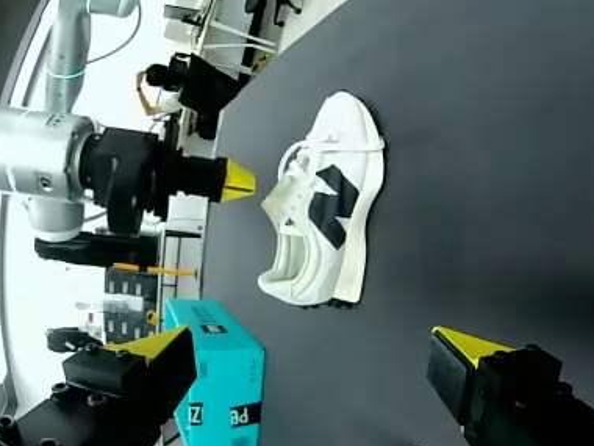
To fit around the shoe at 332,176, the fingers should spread 11.8 centimetres.
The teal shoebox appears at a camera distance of 56.4 centimetres.
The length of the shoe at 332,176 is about 27.5 centimetres.
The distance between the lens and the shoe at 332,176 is 40.0 centimetres.
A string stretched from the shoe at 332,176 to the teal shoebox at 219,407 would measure 51.8 centimetres.
